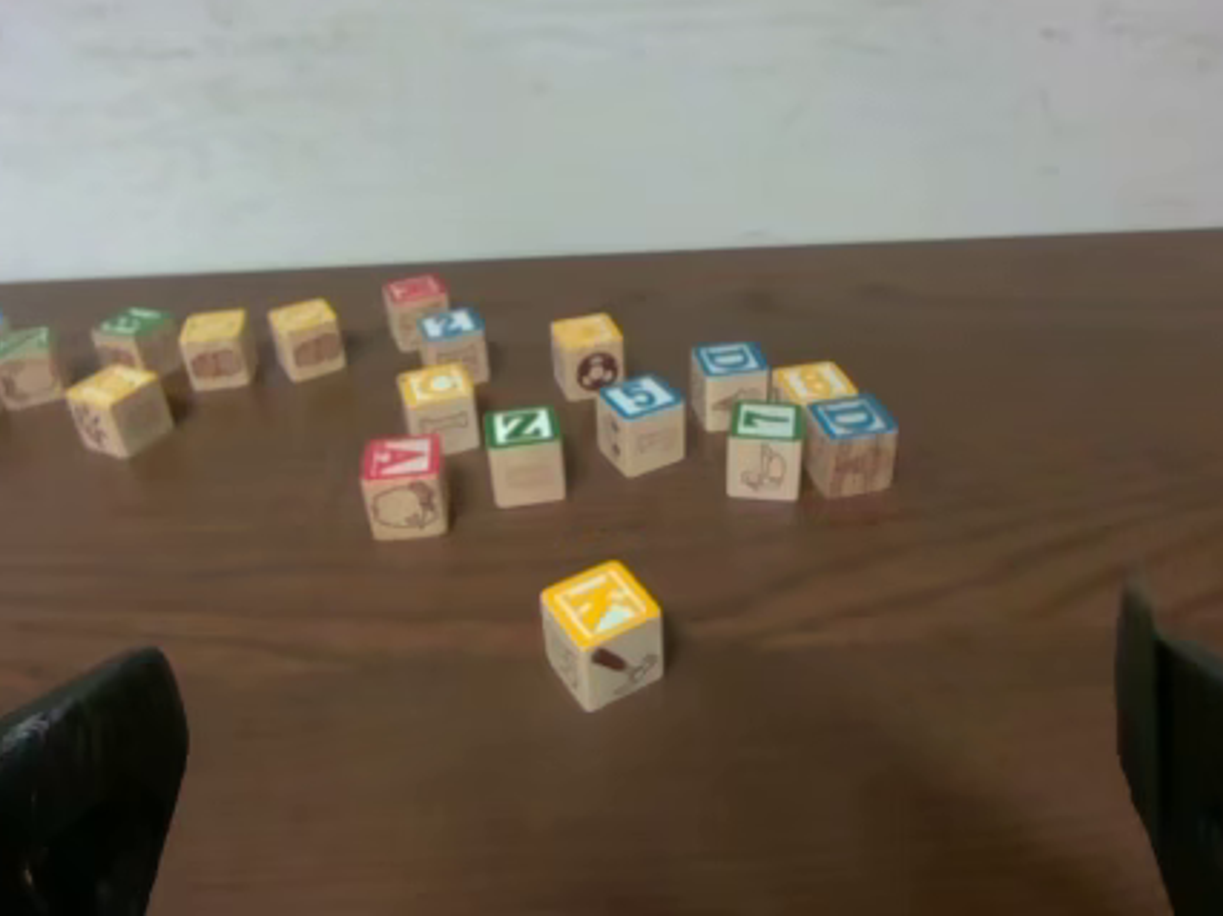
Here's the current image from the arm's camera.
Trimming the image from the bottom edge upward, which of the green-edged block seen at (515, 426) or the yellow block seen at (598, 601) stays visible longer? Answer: the green-edged block
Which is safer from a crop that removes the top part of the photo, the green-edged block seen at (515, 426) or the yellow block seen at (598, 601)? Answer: the yellow block
